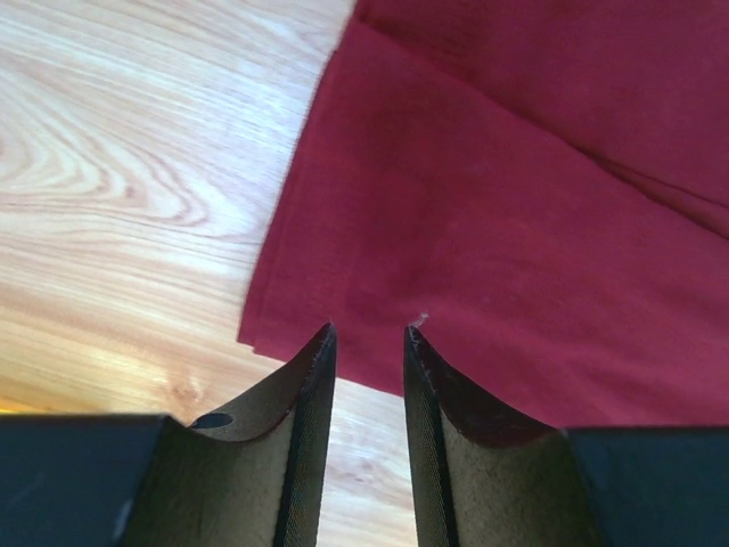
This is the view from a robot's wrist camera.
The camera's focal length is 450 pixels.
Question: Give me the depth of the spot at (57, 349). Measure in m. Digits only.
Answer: 0.190

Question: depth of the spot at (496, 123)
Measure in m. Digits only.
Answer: 0.132

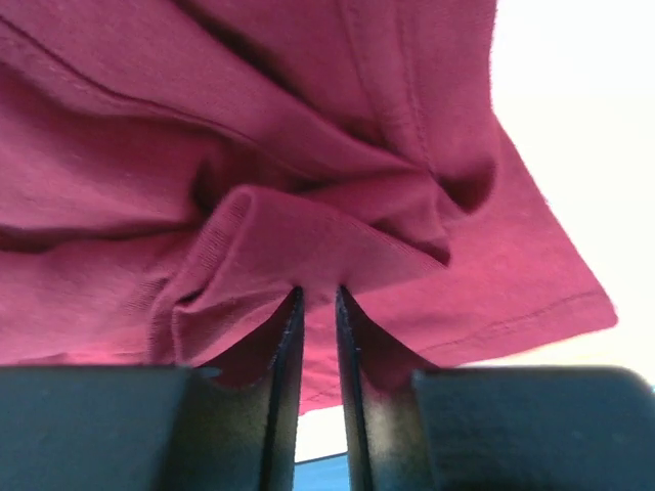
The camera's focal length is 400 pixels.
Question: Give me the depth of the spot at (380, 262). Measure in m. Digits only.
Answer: 0.128

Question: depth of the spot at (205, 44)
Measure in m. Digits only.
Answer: 0.073

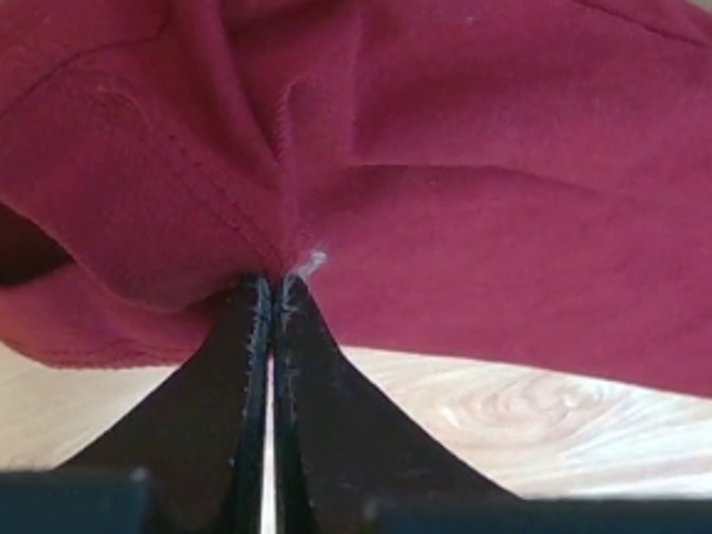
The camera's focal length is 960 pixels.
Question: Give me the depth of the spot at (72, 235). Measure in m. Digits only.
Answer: 0.145

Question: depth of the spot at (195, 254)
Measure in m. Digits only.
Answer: 0.146

